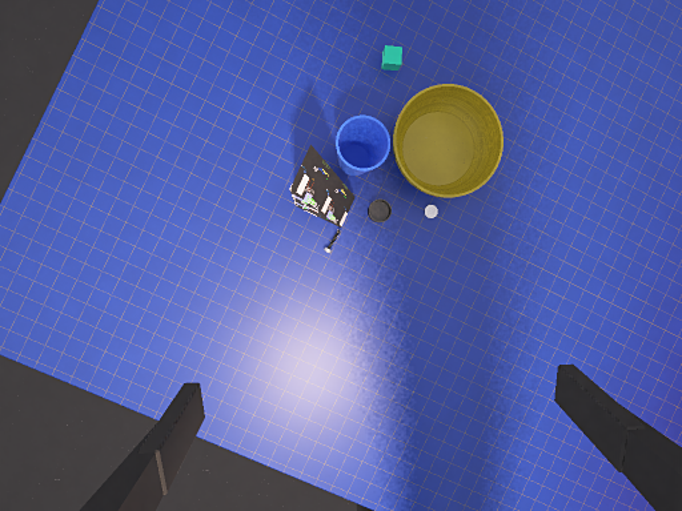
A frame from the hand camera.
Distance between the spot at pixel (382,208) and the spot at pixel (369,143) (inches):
3.6
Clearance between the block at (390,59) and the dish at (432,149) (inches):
2.1
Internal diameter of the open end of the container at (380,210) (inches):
1.2
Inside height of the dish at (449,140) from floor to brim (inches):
1.7
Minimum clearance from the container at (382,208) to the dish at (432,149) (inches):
1.6
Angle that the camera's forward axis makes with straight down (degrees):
5
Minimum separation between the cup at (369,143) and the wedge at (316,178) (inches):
0.6
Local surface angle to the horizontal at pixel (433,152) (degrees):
0
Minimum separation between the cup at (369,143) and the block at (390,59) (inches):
4.3
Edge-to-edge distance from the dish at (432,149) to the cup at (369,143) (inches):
0.7
